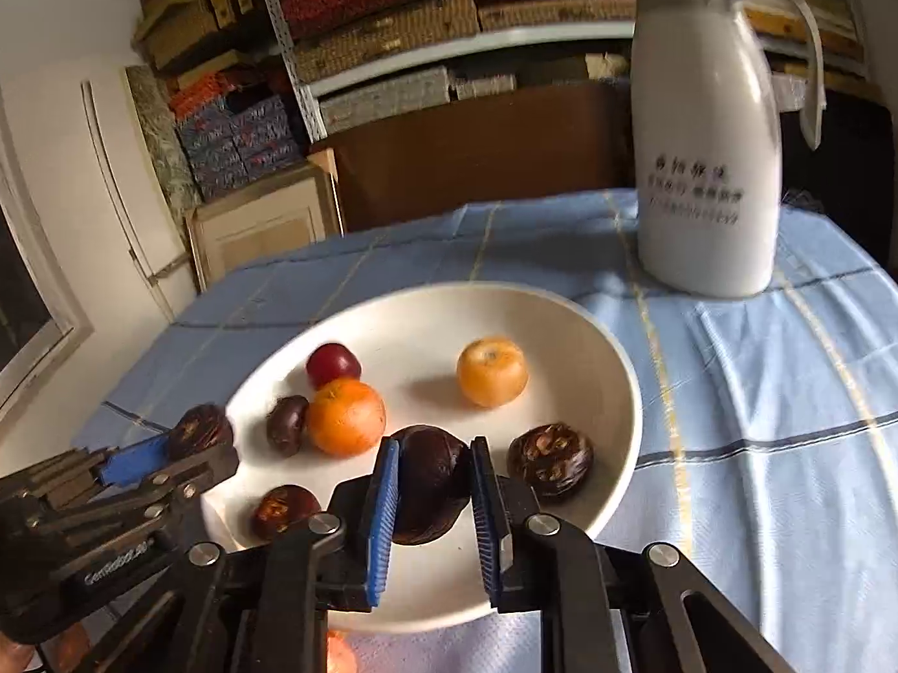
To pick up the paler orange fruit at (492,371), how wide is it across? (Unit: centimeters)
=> 4.1 centimeters
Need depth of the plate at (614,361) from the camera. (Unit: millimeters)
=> It's 204 millimeters away.
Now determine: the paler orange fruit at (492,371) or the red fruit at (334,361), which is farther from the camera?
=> The red fruit, I'd say.
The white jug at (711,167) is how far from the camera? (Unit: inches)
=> Close to 8.4 inches.
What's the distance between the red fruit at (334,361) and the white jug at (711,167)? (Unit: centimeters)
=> I'd say 30.5 centimeters.
